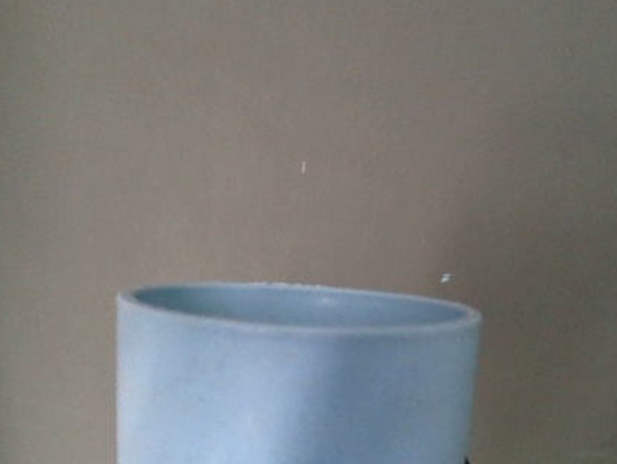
(1) how far away is point (x=44, y=20) from the cup located at (x=294, y=455)
Roughly is fine.
Solution: ~459 millimeters.
(2) Seen from the camera, which is farther off, the cup located at (x=294, y=455) or point (x=509, y=79)?
Solution: Point (x=509, y=79).
(3) Tell me the distance from the camera to point (x=510, y=336). Roughly is fine.
Solution: ~536 millimeters.
(4) How far away from the viewer does point (x=470, y=302) sit? Roughly is fine.
Solution: ~524 millimeters.
(5) What depth does the camera see point (x=44, y=20) at? Roughly is fine.
Solution: ~459 millimeters.
(6) Please tell me the depth of point (x=387, y=67) as seen from the camera. Roughly is fine.
Solution: ~439 millimeters.
(7) How far does the camera sit from point (x=148, y=393)? Roughly is fine.
Solution: ~105 millimeters.
